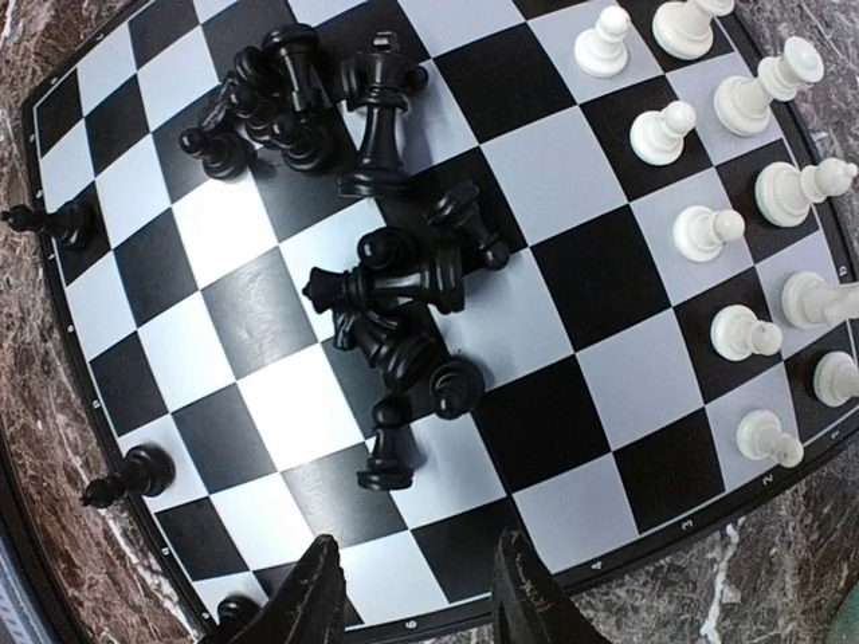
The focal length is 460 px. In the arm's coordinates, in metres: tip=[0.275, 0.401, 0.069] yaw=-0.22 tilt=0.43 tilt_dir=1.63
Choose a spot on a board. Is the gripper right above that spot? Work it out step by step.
Board: at (597, 448)
Where the gripper would land: (434, 495)
Error right in the picture ≈ 0.047 m
Error up in the picture ≈ 0.015 m
Picture right, in the arm's axes = (cos(yaw), sin(yaw)) = (cos(-0.22), sin(-0.22)) = (0.976, -0.218)
Picture up, in the arm's axes = (-sin(yaw), cos(yaw)) = (0.218, 0.976)
Move = error right × picture right + error up × picture up = 0.047 × (0.976, -0.218) + 0.015 × (0.218, 0.976) = (0.049, 0.004) m
Target = tip + move = (0.275, 0.401) + (0.049, 0.004) = (0.324, 0.405) m
Length of the move = √(0.049² + 0.004²) = 0.049 m
Lined up (within 0.02 m)? 0.049 ≥ 0.02, so no
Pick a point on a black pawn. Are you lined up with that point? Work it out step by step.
Black pawn: at (148, 472)
Where the gripper would land: (434, 495)
Error right in the picture ≈ -0.098 m
Error up in the picture ≈ 0.000 m
Picture right, in the arm's axes = (cos(yaw), sin(yaw)) = (cos(-0.22), sin(-0.22)) = (0.976, -0.218)
Picture up, in the arm's axes = (-sin(yaw), cos(yaw)) = (0.218, 0.976)
Move = error right × picture right + error up × picture up = -0.098 × (0.976, -0.218) + 0.000 × (0.218, 0.976) = (-0.096, 0.021) m
Target = tip + move = (0.275, 0.401) + (-0.096, 0.021) = (0.179, 0.422) m
Length of the move = √((-0.096)² + 0.021²) = 0.098 m
Lined up (within 0.02 m)? 0.098 ≥ 0.02, so no
